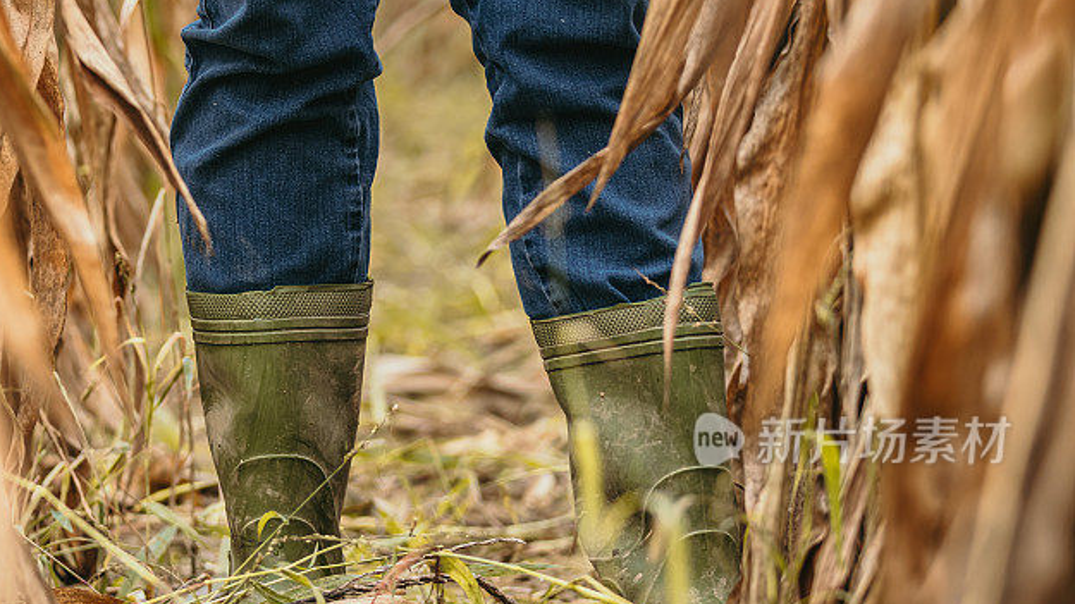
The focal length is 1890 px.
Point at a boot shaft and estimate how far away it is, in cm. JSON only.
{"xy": [281, 412], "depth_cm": 179.3}
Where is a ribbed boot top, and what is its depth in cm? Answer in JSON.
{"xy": [628, 329], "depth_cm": 165.1}
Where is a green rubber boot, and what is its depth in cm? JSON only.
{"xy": [649, 475], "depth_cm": 164.8}
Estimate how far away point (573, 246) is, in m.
1.67
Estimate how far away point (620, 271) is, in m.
1.66
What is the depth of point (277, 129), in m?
1.74
